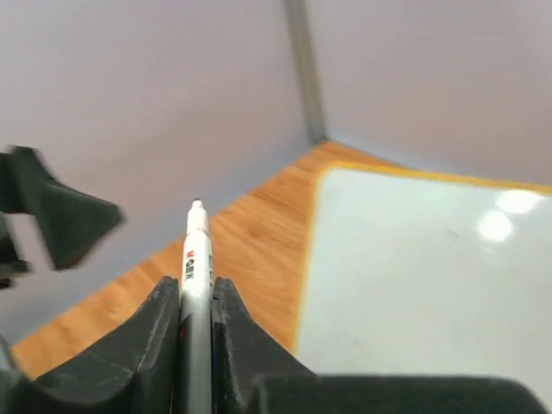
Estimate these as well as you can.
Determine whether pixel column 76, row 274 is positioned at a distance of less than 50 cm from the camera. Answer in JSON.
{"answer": false}
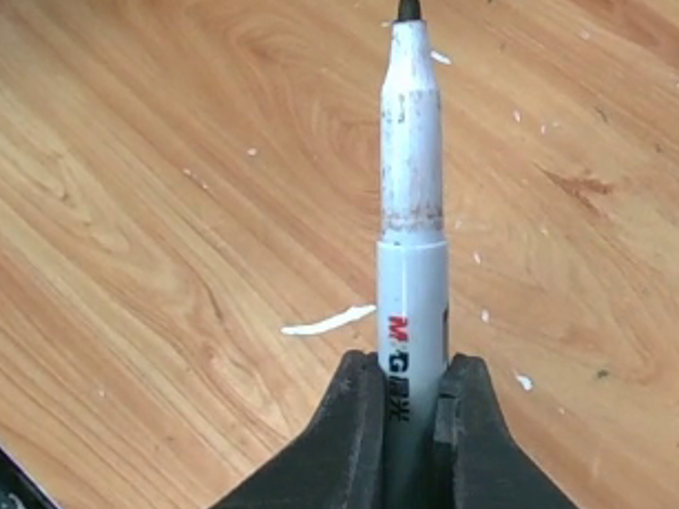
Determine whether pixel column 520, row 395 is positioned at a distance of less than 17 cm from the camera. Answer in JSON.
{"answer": false}
